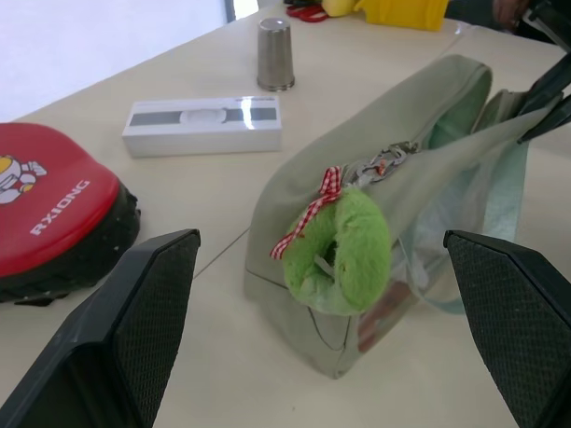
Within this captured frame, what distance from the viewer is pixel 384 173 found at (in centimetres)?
19.5

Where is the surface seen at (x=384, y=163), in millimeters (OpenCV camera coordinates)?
(54, -27, 199)

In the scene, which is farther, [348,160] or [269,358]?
[269,358]

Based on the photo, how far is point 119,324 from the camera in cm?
6.1

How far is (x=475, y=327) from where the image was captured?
0.086 m

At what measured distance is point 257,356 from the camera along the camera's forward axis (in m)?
0.275

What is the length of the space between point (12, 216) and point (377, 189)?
0.923ft

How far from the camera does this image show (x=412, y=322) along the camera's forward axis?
0.287 metres

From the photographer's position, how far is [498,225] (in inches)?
9.96

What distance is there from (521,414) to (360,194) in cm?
11.4

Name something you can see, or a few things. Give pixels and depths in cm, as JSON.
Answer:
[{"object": "green pouch", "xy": [402, 150], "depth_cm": 20.6}, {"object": "round red case", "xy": [50, 213], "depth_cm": 29.0}]

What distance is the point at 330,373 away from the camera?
25.9 cm

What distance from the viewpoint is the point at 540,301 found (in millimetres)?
64

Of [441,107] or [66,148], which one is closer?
[441,107]

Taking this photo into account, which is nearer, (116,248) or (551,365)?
(551,365)

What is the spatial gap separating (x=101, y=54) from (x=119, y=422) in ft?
2.878

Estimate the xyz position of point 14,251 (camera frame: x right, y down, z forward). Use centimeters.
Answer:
(-19.8, 2.7, 26.8)

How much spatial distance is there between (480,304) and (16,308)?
1.175 feet
